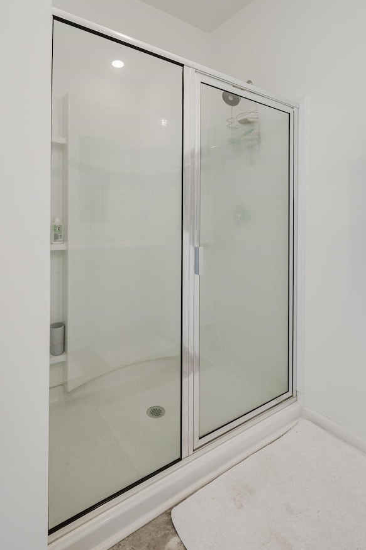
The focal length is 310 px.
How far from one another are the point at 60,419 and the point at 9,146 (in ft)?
3.26

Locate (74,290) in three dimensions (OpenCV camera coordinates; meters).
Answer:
(-0.42, 0.06, 1.18)

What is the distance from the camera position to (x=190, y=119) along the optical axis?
129cm

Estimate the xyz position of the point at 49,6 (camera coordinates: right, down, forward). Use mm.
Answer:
(-186, -375, 417)

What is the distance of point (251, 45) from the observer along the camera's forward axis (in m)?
1.99

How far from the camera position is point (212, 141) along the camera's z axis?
138 centimetres

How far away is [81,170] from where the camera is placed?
1.11 meters

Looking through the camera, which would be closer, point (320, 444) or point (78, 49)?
point (78, 49)

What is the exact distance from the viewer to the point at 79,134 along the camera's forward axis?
1.11 m

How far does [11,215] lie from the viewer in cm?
42

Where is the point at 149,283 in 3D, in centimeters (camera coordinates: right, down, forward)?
(-14, 3, 130)

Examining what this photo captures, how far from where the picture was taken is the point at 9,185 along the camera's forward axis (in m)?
0.41

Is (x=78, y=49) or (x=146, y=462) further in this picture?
(x=146, y=462)

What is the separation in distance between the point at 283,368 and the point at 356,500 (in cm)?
68

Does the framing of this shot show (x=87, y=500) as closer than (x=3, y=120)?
No

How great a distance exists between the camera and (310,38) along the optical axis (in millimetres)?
1628

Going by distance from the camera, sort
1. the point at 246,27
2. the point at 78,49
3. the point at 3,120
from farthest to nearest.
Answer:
1. the point at 246,27
2. the point at 78,49
3. the point at 3,120

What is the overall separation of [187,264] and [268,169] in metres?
0.76

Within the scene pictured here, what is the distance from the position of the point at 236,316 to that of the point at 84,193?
3.03 ft

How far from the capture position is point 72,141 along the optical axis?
1100mm

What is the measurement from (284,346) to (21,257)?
1.67m

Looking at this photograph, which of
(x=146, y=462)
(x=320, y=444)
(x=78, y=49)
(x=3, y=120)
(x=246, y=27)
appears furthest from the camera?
(x=246, y=27)

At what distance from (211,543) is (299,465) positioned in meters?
0.54
